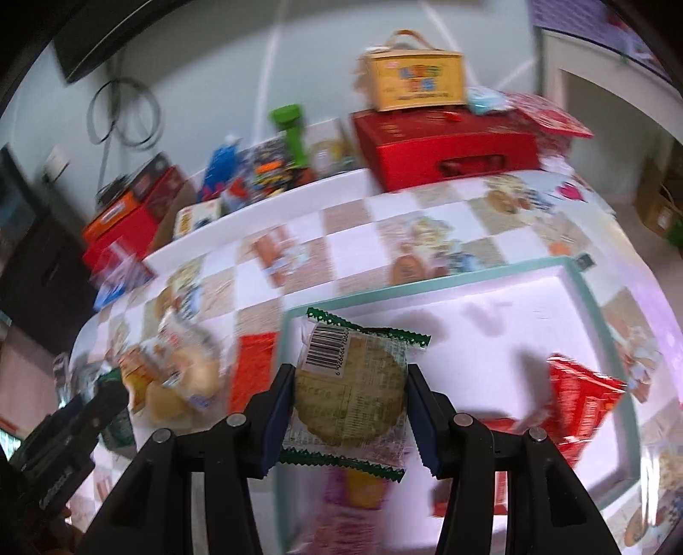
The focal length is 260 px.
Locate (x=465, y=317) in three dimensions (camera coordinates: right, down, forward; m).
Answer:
(0.108, 0.015, 0.222)

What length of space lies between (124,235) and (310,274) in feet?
1.64

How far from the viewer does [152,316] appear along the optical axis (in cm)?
32.1

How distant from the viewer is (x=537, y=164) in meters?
0.37

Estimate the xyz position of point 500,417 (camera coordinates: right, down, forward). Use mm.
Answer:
(121, 92, 165)

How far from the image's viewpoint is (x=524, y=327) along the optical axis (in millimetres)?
199

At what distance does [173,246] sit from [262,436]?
16.43 inches

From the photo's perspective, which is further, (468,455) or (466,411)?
(466,411)

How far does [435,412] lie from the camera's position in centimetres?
8.0

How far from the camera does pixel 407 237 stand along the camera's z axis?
0.953 ft

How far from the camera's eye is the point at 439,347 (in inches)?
8.42

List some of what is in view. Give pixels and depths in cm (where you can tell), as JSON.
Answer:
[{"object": "red packet", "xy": [252, 367], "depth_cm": 24.1}, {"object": "clear green-edged wrapper", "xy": [350, 393]}]

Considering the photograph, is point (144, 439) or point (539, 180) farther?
point (539, 180)

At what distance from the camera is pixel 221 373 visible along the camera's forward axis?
0.832ft

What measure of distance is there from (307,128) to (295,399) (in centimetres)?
61.5

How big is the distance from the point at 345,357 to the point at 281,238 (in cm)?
25.7

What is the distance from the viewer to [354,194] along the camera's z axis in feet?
1.17

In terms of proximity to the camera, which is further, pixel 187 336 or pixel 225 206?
pixel 225 206
